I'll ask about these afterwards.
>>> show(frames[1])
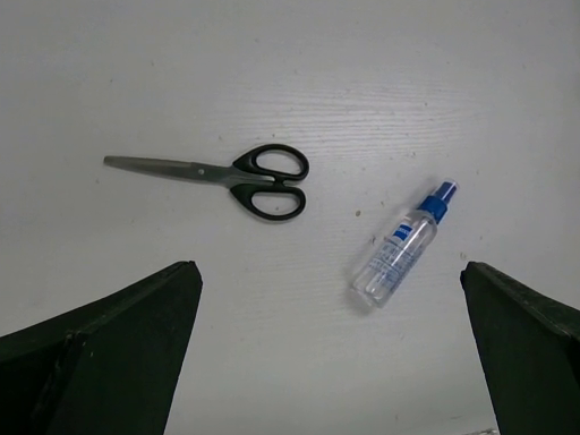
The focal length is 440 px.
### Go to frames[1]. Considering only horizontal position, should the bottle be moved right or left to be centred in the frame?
Left.

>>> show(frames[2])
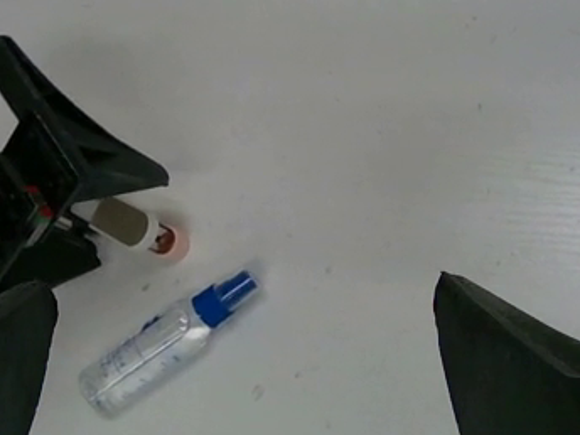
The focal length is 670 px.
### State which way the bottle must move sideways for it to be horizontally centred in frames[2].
Right.

